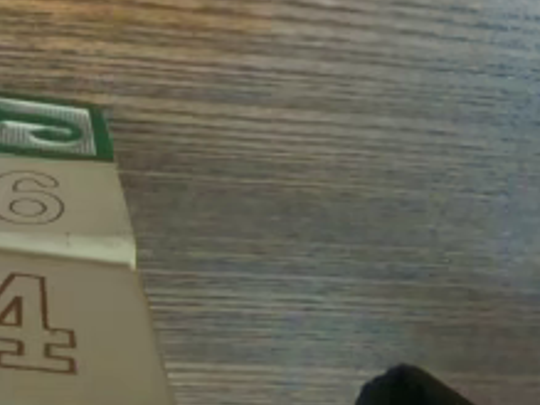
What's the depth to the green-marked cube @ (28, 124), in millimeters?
About 141 mm
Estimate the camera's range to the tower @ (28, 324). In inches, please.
About 3.5 in
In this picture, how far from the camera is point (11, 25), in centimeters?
About 14.6 cm
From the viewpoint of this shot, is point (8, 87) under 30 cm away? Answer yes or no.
Yes
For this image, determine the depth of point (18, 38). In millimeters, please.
About 147 mm
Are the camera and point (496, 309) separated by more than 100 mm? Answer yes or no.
Yes
